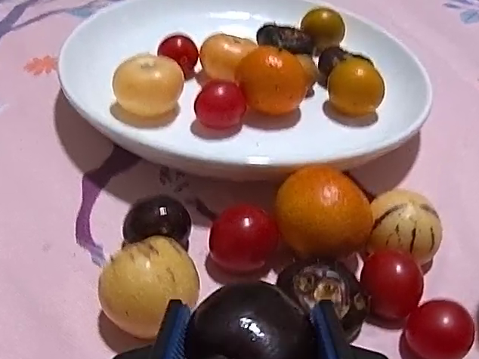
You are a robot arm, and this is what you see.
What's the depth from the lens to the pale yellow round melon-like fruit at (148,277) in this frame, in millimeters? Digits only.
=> 168
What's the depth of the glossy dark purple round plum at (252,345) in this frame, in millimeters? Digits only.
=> 103
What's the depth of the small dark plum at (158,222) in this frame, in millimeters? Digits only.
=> 206
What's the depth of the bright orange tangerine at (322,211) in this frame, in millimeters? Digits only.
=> 198
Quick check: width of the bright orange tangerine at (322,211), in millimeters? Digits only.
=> 45
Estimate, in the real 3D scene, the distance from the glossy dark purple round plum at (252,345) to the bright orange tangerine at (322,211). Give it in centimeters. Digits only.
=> 10.4
